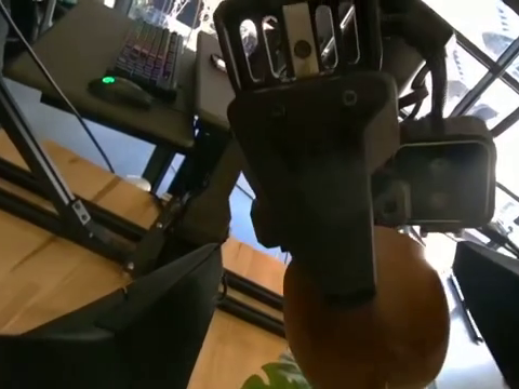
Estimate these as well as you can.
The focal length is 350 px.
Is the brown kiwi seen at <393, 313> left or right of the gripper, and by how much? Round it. Right: 1 cm.
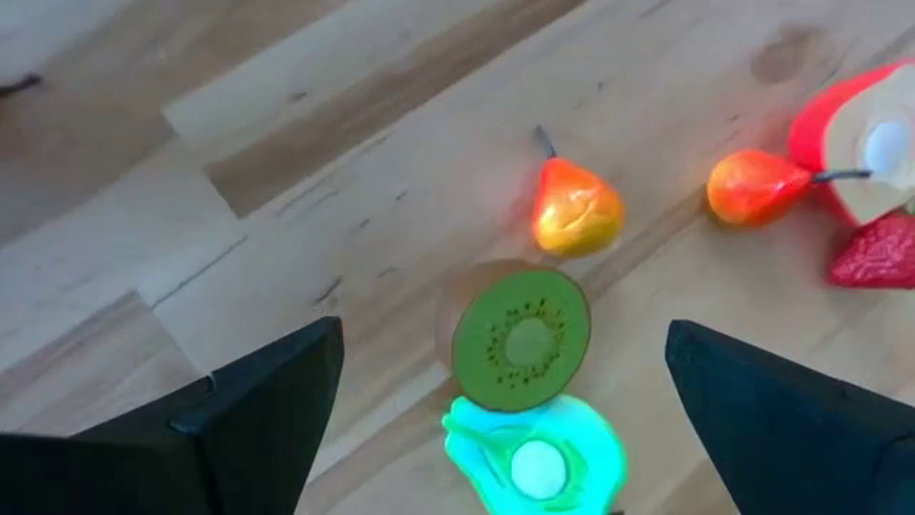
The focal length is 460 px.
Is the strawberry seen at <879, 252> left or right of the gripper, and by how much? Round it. Right: 16 cm.
